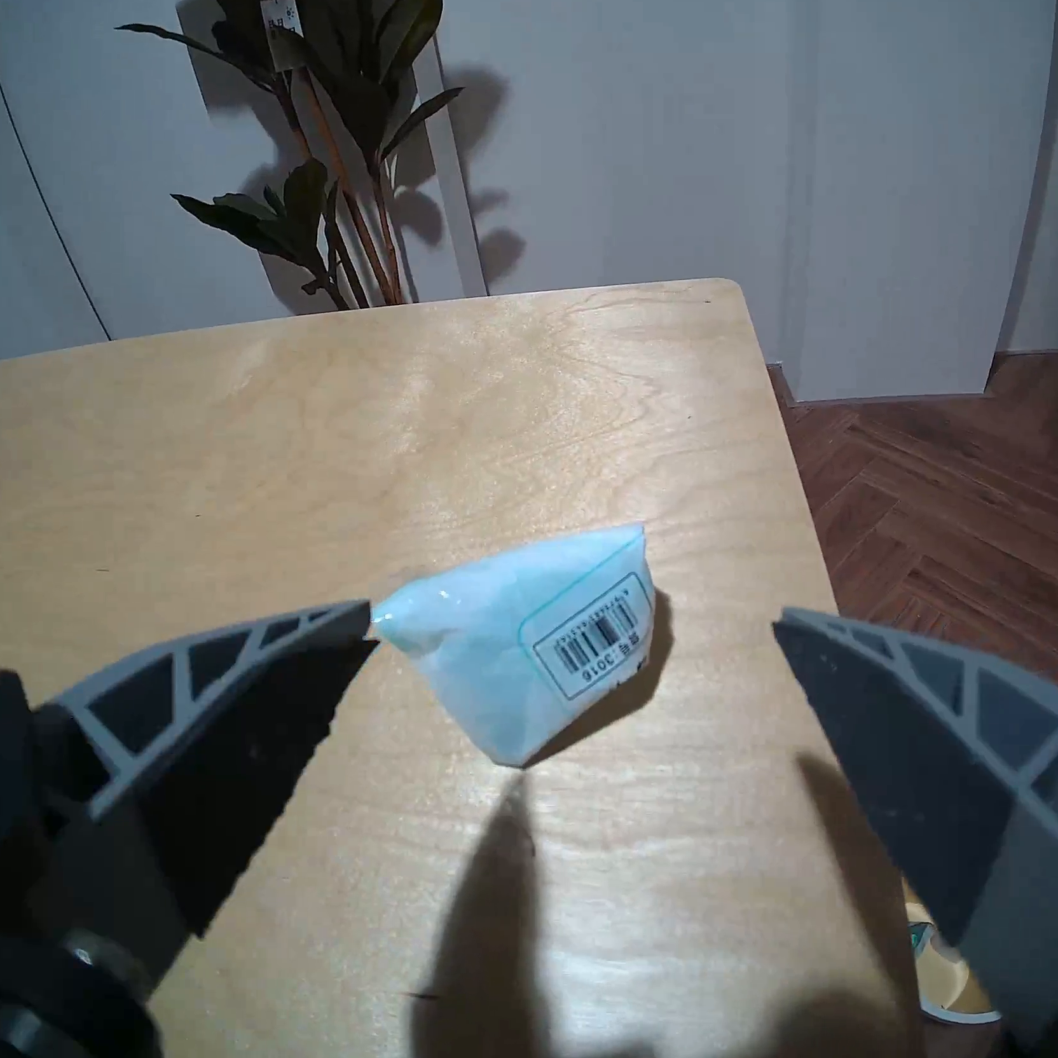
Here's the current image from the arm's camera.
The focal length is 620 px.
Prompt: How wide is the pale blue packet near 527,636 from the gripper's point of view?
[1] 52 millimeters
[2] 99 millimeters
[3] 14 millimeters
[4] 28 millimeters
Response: [1]

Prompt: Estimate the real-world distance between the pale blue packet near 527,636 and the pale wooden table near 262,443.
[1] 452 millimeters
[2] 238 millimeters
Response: [2]

